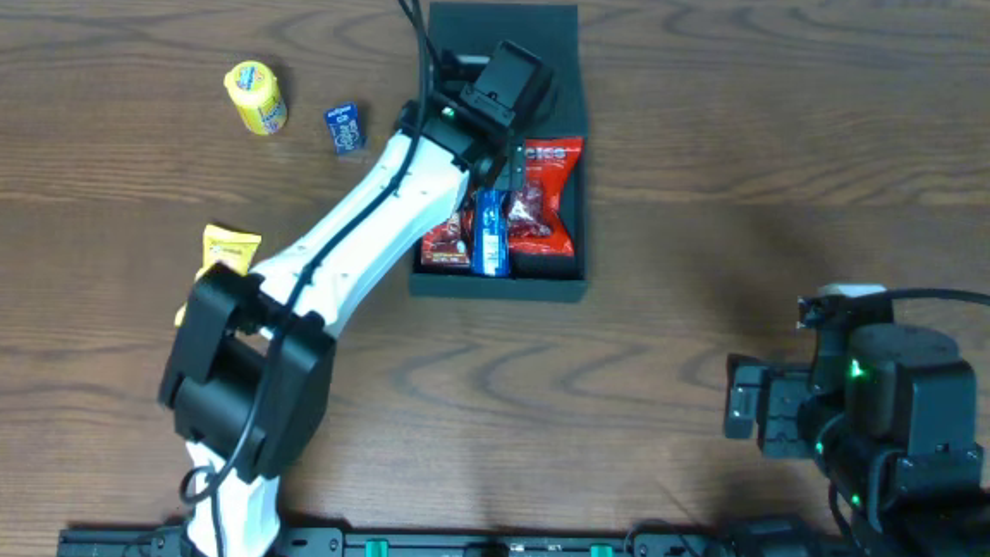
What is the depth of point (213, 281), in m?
0.473
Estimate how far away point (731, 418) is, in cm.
59.7
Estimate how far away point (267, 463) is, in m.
0.486
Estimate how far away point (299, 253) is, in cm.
50.1
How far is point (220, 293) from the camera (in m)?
0.469
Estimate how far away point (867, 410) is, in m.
0.463
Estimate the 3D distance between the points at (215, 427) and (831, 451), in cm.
40.3
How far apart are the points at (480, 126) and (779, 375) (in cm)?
28.5
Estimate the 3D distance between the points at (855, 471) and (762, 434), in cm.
9.6
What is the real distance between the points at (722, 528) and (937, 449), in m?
0.315
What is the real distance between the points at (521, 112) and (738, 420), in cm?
30.0
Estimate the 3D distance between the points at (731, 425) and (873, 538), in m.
0.177
